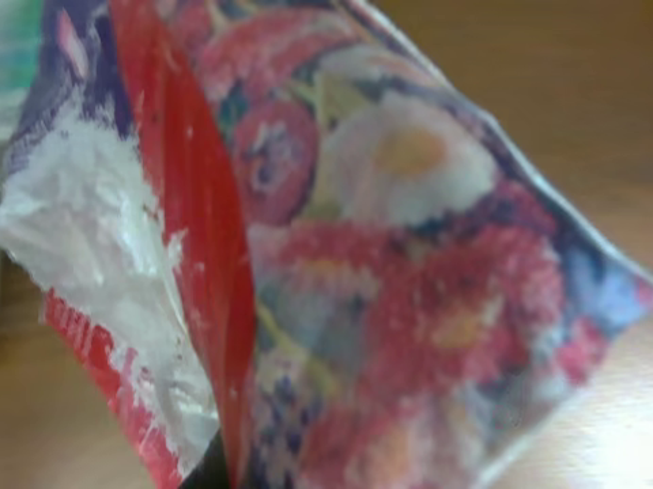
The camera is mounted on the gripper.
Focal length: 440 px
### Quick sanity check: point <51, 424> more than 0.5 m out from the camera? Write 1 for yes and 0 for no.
0

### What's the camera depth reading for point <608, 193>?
About 0.203 m

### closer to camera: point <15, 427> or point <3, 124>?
Point <3, 124>

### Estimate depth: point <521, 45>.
About 0.204 m

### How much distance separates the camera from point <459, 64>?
About 0.206 m

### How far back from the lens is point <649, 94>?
About 0.201 m

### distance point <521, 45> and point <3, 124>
About 0.242 m

